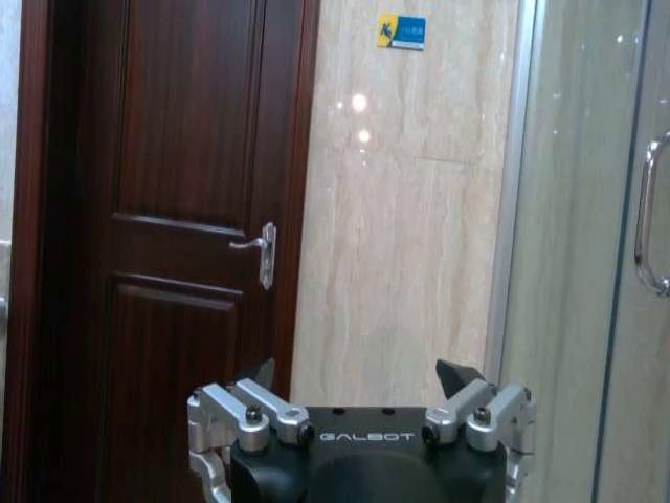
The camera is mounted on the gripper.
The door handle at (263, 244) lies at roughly 1.02m from the camera.
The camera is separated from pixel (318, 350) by 0.92m.
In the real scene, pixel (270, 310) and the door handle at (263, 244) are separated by 0.15m, point to point.
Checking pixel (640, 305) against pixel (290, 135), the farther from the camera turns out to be pixel (290, 135).
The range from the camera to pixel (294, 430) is 0.13m.
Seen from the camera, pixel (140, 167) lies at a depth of 1.05m.
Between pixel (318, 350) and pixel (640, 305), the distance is 0.67m.
